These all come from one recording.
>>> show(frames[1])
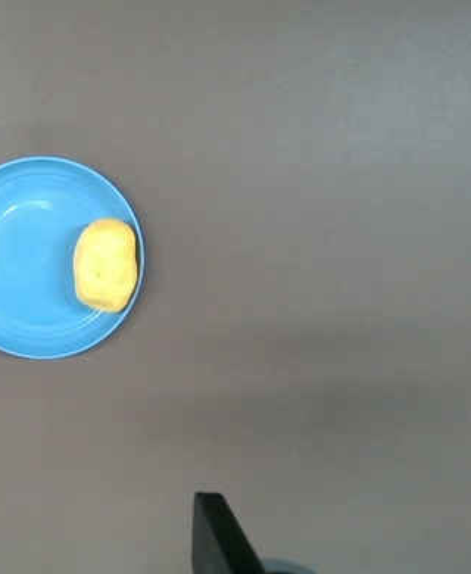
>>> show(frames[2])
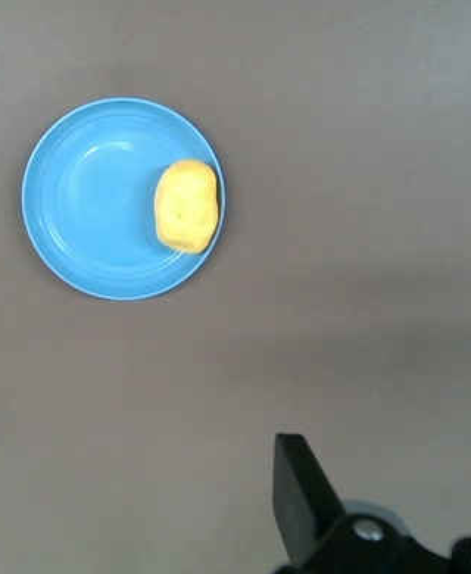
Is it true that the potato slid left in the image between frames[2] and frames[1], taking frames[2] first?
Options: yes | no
yes
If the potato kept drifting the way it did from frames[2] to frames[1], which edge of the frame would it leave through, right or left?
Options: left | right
left
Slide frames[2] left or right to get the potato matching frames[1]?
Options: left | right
left
